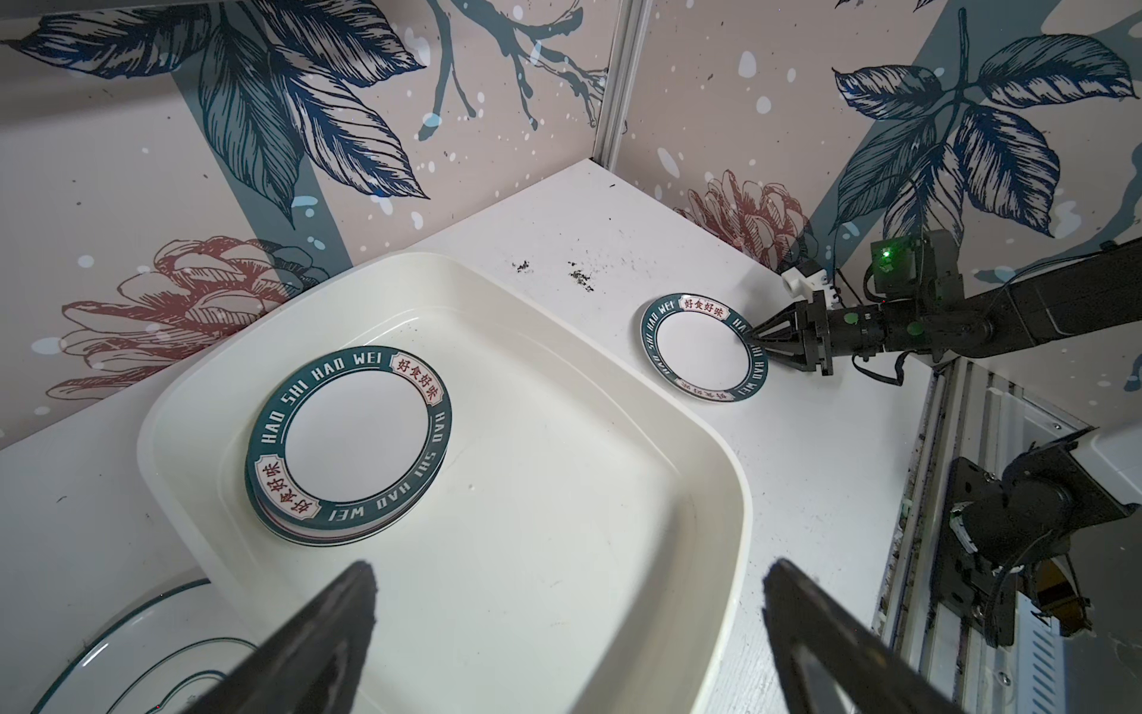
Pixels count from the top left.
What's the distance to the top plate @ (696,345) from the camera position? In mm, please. around 573 millimeters
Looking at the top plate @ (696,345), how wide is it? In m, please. around 0.18 meters
